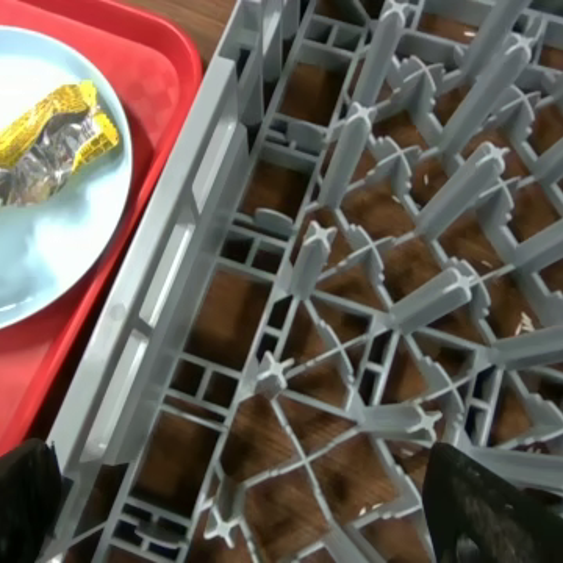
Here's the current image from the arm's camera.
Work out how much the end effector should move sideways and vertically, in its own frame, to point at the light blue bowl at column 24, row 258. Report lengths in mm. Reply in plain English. The sideways and vertical offset from the gripper's axis to the light blue bowl at column 24, row 258 is 115 millimeters to the left and 32 millimeters down.
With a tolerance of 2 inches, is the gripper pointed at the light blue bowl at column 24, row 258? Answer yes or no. No
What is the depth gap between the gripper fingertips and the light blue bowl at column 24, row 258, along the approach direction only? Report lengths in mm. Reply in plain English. Depth-wise, along the approach, the light blue bowl at column 24, row 258 lies in front of the fingers by 180 millimeters.
